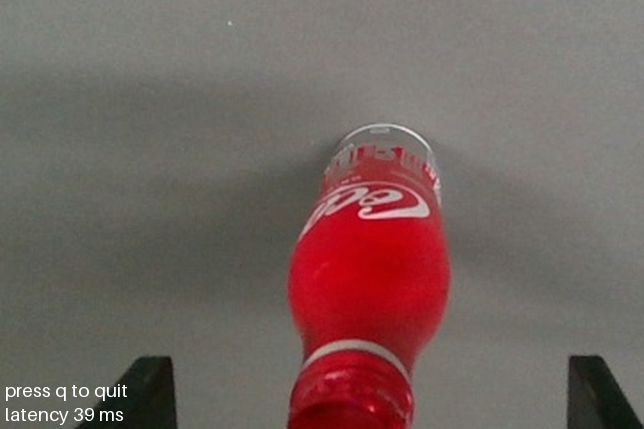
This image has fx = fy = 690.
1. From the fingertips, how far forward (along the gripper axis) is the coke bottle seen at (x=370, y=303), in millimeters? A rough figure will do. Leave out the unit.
21
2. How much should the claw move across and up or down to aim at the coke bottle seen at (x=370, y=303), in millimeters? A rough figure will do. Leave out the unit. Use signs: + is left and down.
0, -8
